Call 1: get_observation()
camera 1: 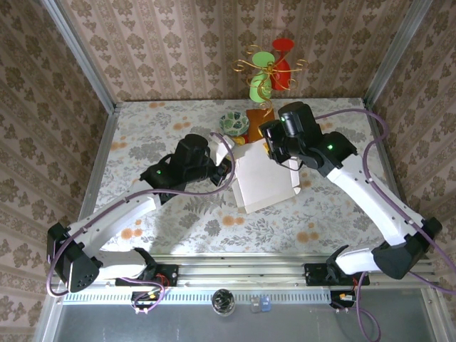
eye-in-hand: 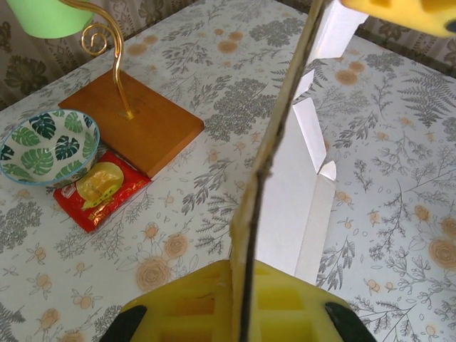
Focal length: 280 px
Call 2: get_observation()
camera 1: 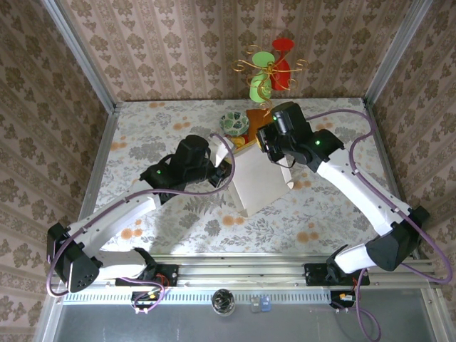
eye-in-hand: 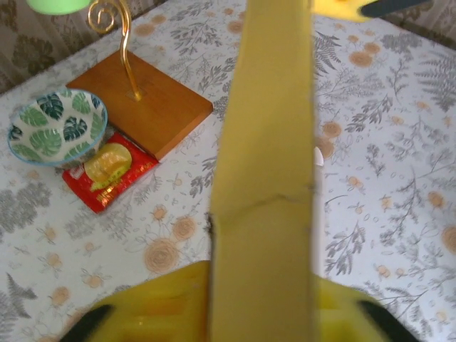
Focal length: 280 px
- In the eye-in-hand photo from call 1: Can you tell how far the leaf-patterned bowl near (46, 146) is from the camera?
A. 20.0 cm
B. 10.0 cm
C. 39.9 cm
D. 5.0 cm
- C
